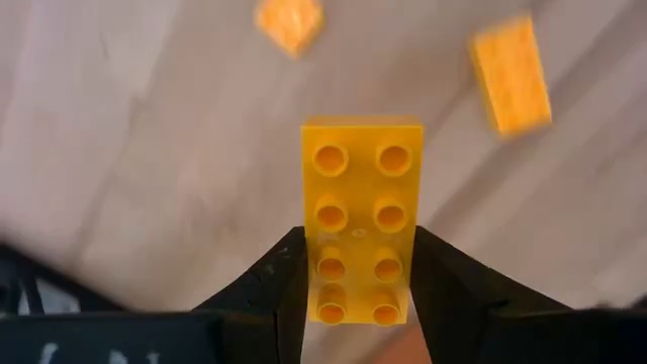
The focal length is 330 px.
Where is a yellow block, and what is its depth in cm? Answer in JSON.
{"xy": [503, 50], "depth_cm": 18.8}
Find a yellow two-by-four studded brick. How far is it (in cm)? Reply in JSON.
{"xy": [360, 150], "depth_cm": 8.3}
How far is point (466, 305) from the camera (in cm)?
6.3
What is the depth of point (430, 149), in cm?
24.3
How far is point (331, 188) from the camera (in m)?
0.088
